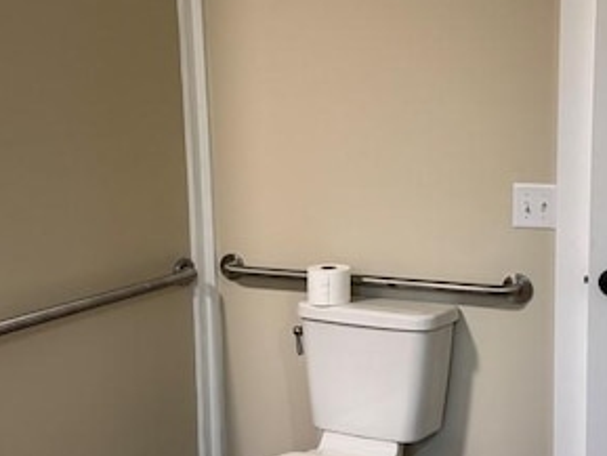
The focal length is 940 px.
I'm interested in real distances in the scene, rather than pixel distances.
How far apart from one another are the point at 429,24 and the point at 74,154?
2.97 ft

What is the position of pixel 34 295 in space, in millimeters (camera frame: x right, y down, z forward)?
(-604, 153, 2244)

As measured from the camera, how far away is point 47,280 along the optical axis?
2273 millimetres

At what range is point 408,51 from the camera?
7.62 ft

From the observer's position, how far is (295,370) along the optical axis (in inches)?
104

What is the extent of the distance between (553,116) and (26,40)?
1.21 metres

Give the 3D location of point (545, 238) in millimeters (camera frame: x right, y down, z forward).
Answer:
(581, 25, 2214)

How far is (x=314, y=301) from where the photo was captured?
241 cm

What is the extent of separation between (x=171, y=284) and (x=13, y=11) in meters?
0.81

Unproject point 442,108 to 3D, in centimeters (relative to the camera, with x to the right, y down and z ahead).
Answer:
(34, -30, 230)

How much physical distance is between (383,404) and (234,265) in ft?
1.99

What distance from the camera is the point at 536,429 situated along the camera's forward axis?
2297 mm

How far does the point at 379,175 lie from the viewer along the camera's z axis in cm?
241

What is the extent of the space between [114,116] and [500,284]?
3.43 feet

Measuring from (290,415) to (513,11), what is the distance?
126 centimetres

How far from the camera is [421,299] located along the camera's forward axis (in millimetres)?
2406

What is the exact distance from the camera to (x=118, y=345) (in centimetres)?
249

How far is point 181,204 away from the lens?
266cm

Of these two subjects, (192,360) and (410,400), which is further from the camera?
(192,360)

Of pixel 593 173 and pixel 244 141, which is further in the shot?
pixel 244 141

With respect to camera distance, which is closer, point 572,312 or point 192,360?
point 572,312
